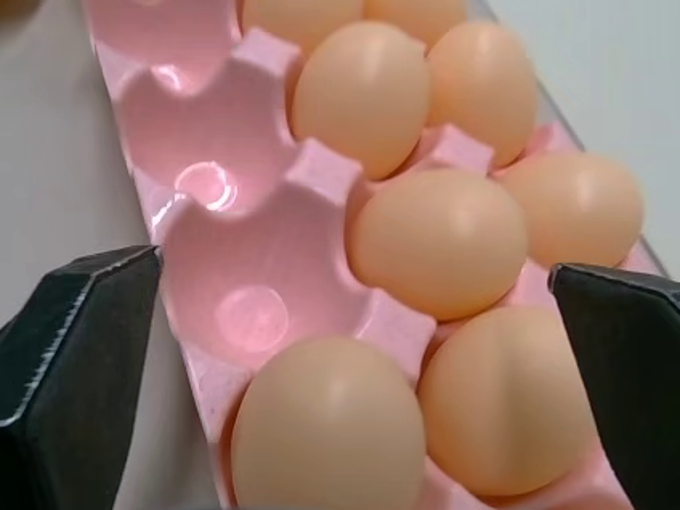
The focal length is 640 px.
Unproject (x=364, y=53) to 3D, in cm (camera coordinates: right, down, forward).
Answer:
(0.7, -5.9, 18.5)

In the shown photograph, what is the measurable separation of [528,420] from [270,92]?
11.4 centimetres

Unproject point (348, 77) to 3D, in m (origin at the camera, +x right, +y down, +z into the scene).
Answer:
(0.002, -0.051, 0.182)

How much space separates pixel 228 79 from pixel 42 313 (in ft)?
0.437

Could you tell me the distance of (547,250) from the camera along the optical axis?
179mm

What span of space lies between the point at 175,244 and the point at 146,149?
39 millimetres

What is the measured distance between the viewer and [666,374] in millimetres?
75

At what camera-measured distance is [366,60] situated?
18.4cm

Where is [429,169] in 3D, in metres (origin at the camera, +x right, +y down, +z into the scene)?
(0.025, -0.024, 0.180)

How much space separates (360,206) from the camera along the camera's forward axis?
0.553 ft

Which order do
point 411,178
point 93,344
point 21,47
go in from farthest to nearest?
point 21,47 → point 411,178 → point 93,344

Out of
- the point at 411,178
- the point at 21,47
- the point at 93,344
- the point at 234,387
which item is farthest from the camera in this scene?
the point at 21,47

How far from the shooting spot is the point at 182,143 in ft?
0.590

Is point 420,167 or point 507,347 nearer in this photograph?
point 507,347

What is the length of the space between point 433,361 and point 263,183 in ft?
0.225

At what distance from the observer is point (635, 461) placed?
0.083 m

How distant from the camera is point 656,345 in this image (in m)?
0.077

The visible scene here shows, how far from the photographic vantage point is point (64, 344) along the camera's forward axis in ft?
0.211

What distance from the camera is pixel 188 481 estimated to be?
0.149 metres

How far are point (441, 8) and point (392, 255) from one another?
0.367 ft

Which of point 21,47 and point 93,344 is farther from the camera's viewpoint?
point 21,47

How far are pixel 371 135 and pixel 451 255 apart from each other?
47mm

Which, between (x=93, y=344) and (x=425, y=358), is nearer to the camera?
(x=93, y=344)
